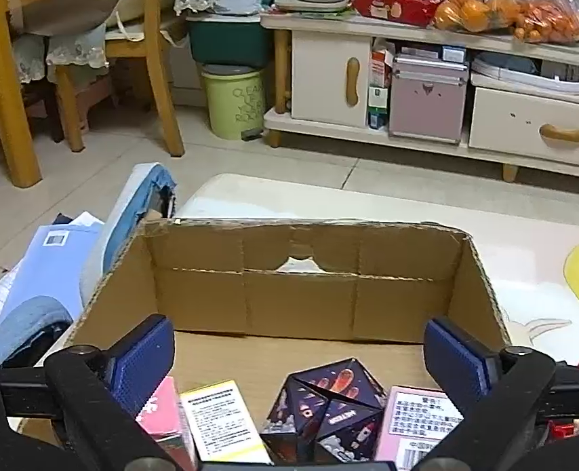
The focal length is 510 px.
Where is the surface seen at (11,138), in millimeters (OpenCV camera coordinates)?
(-836, -279, 1349)

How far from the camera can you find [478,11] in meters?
1.09

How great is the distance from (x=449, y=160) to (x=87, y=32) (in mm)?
1165

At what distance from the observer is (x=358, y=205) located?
0.51 m

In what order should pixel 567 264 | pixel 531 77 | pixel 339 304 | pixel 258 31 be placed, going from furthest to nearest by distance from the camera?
pixel 258 31, pixel 531 77, pixel 567 264, pixel 339 304

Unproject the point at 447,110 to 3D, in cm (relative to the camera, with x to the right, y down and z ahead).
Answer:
(41.7, -32.6, 127.3)

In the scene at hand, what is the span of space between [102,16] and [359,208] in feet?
3.93

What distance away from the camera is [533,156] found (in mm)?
1257

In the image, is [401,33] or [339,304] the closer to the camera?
[339,304]

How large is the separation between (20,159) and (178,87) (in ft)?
2.29

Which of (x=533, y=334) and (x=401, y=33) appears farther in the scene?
(x=401, y=33)

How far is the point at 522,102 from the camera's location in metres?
1.19

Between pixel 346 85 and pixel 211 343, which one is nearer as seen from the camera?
pixel 211 343

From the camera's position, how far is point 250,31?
56.24 inches

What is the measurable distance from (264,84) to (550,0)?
89.3 cm

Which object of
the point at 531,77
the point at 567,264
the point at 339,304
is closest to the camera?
the point at 339,304

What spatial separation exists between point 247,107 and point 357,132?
1.237ft

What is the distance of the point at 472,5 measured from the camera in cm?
109.5

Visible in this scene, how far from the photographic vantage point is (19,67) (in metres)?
1.36

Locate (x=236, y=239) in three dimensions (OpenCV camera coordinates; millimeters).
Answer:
(-31, 2, 300)

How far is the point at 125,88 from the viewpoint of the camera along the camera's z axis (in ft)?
6.15

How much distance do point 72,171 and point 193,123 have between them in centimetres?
46.5

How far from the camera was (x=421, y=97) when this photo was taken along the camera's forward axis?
1.28 m
